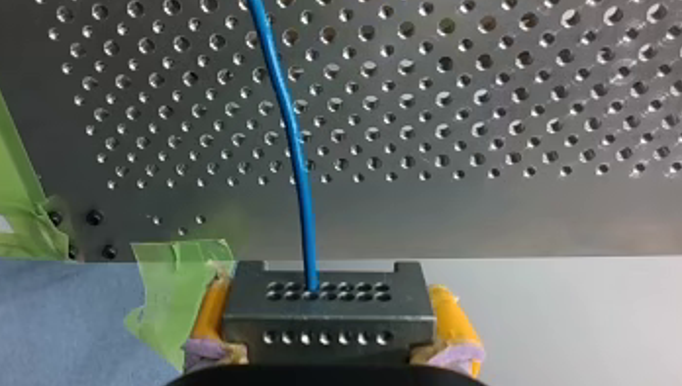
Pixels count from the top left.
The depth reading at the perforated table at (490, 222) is 378 mm.
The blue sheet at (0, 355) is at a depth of 519 mm.
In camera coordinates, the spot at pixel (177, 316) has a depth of 411 mm.
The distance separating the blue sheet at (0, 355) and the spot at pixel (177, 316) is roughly 226 mm.
